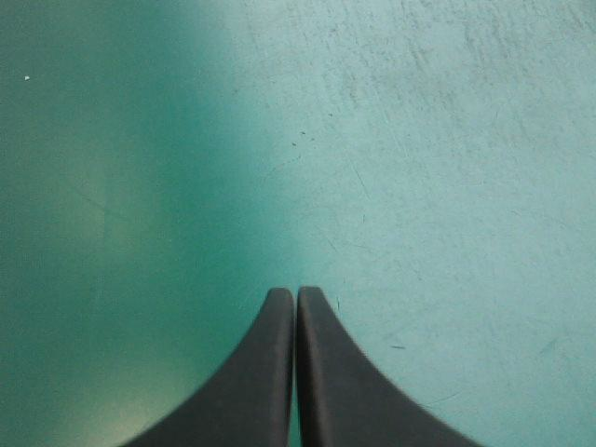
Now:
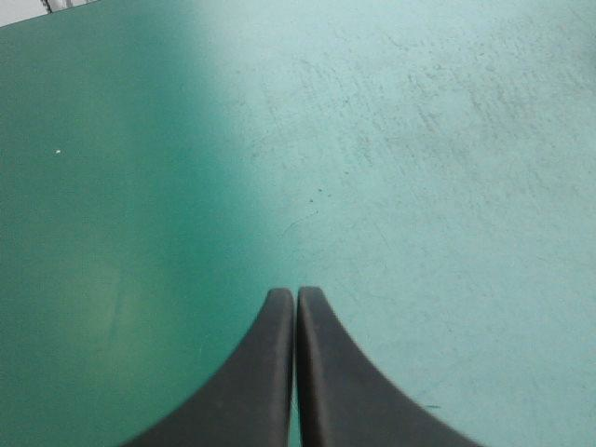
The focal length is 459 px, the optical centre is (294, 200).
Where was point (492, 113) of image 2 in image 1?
[484, 51]
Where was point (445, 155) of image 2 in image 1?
[432, 97]
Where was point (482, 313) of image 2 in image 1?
[451, 263]
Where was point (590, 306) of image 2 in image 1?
[552, 260]
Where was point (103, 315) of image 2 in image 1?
[91, 255]
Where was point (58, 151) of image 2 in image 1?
[27, 76]
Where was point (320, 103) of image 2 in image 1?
[306, 31]
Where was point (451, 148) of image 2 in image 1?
[438, 90]
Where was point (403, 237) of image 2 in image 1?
[383, 185]
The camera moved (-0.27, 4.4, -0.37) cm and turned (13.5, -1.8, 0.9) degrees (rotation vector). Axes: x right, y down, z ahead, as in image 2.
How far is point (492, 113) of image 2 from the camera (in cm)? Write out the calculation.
Match in image 1: (484, 51)
Lens distortion: small
Without the rotation = (484, 51) rotated by (-13.5, 1.8, -0.9) degrees = (490, 160)
Shift in y = 160 - 113 = 47 px
Pixels from centre = 160 - 200 = -40 px
Depth = (focal length × move down - pixels from centre × move ahead) / shift = (459 × 4.4 - (-40) × (-0.37)) / 47 = (2019.6 - 14.8) / 47 = 2004.8 / 47 = 42.7 cm
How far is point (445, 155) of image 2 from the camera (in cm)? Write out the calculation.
Match in image 1: (432, 97)
Lens distortion: small
Without the rotation = (432, 97) rotated by (-13.5, 1.8, -0.9) degrees = (444, 204)
Shift in y = 204 - 155 = 49 px
Pixels from centre = 204 - 200 = 4 px
Depth = (focal length × move down - pixels from centre × move ahead) / shift = (459 × 4.4 - 4 × (-0.37)) / 49 = (2019.6 - (-1.48)) / 49 = 2021.08 / 49 = 41.2 cm
